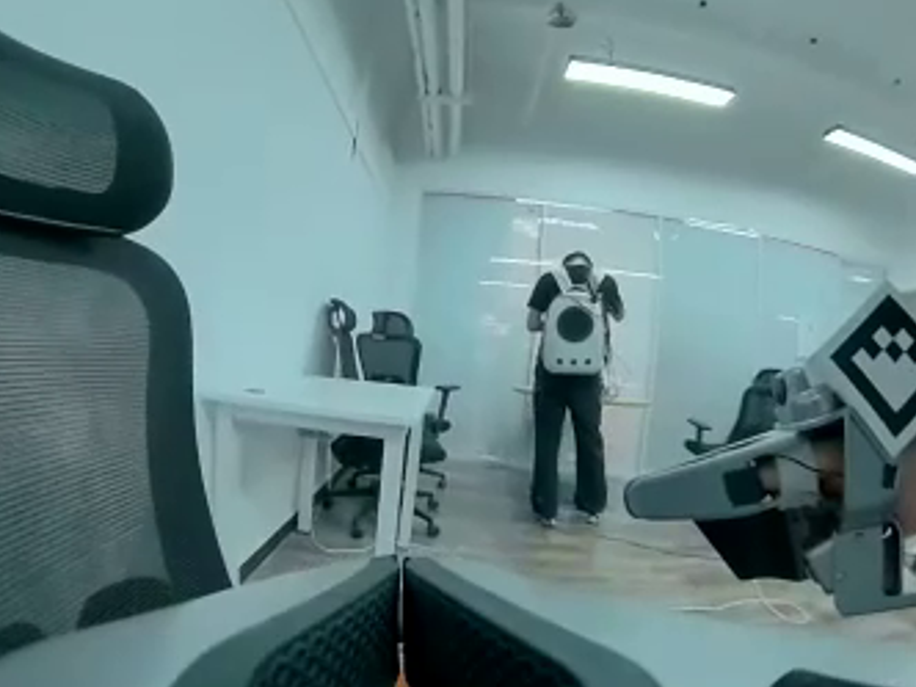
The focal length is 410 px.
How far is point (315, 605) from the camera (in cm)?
7.9
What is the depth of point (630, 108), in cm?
355.0
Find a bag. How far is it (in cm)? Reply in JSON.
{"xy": [578, 337], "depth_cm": 219.1}
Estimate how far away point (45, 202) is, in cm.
24.0
